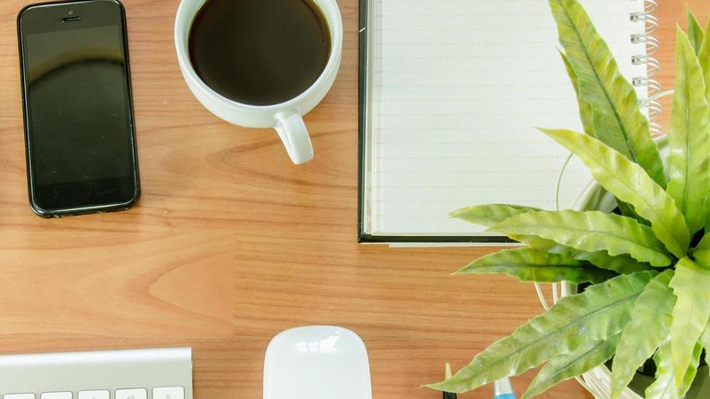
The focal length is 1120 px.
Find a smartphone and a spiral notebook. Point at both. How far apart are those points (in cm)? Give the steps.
Smartphone: at (78, 108), depth ≈ 63.8 cm
Spiral notebook: at (486, 38), depth ≈ 63.1 cm
Offset across the image ≈ 23.4 cm
Depth offset = 63.8 − 63.1 = 0.7 cm
Distance = √(offset across the image² + depth offset²) = √(23.4² + 0.7²) = 23.4 cm
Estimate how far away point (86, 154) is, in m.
0.63
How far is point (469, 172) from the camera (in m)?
0.62
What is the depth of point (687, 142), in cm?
45.7
